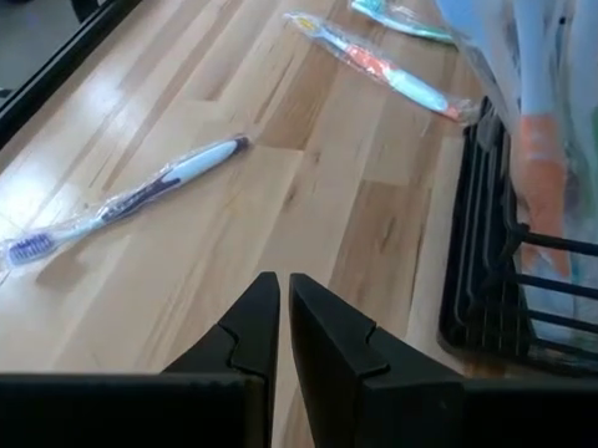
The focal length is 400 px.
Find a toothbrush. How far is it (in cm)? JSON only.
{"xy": [34, 247], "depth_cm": 26.9}
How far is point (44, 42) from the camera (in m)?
2.45
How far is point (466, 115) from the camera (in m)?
0.28
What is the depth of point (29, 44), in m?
2.47
